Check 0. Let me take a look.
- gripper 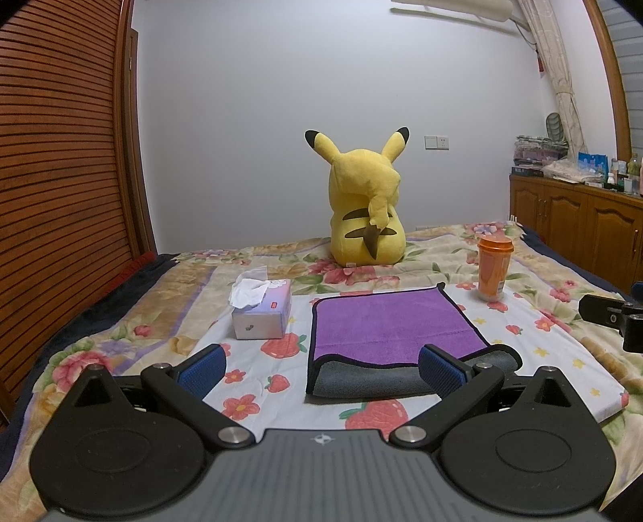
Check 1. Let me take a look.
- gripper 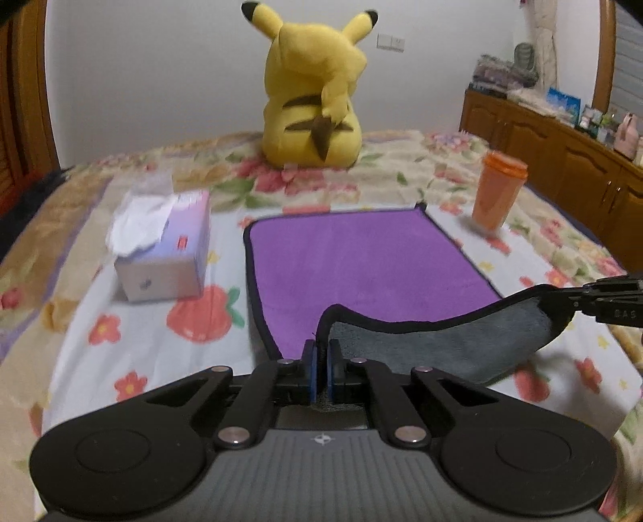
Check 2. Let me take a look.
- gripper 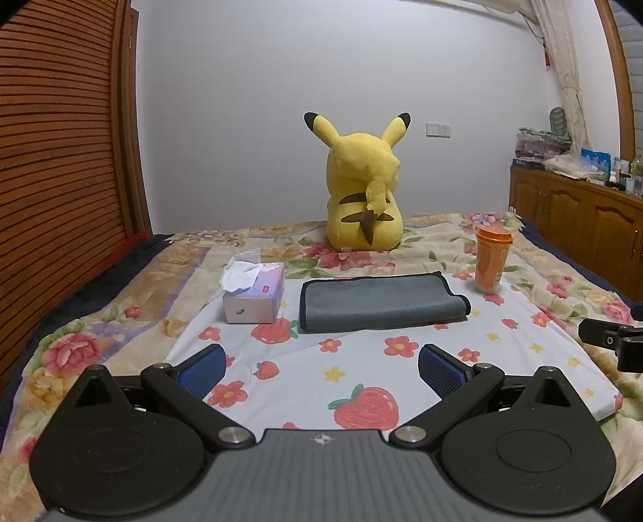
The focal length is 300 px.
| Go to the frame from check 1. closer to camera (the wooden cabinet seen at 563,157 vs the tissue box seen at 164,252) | the tissue box |
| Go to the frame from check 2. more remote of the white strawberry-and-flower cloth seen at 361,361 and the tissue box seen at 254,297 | the tissue box |
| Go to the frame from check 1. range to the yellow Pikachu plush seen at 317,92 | 55 cm |
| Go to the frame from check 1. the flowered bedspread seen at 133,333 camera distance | 25 cm |
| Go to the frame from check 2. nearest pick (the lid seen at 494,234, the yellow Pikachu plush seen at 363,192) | the lid |
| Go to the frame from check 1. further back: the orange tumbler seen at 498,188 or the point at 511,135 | the point at 511,135 |
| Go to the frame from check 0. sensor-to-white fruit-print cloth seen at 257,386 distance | 40 cm |
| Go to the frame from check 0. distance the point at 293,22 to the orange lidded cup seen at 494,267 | 193 cm |
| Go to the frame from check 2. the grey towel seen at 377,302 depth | 55 cm |
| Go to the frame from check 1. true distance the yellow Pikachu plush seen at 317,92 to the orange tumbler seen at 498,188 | 42 cm |
